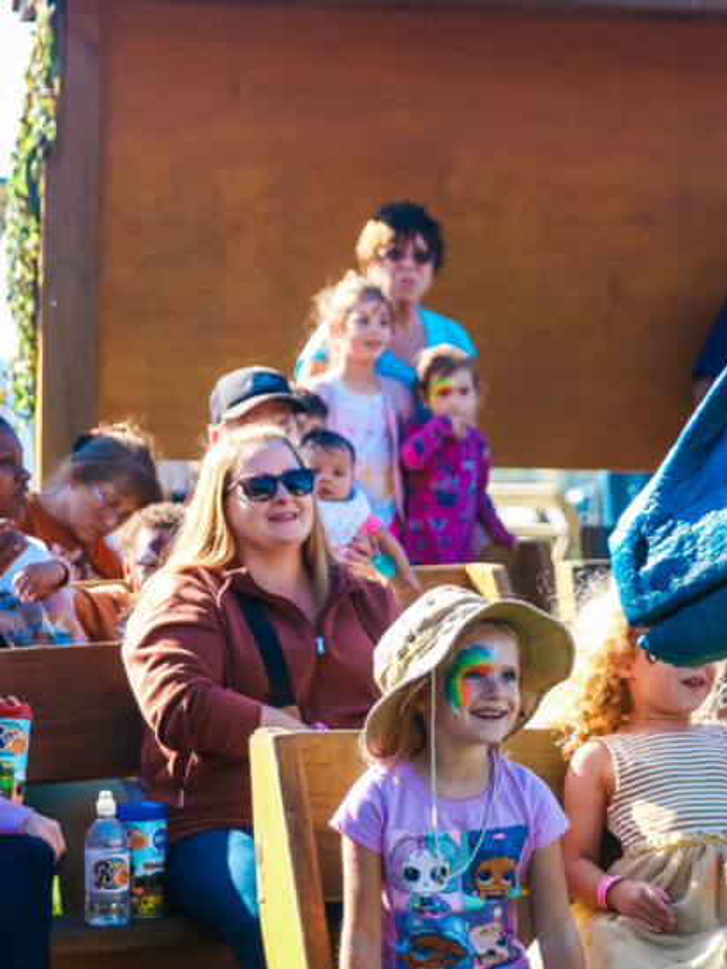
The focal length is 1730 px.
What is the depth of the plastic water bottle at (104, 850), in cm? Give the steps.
Edges: (107, 789), (107, 927)
Actual span ~ 30.0 cm
Span in the image = 927 - 789 = 138 px
Depth = focal length * actual span / span in the image = 1730 * 30.0 / 138 = 376.1 cm
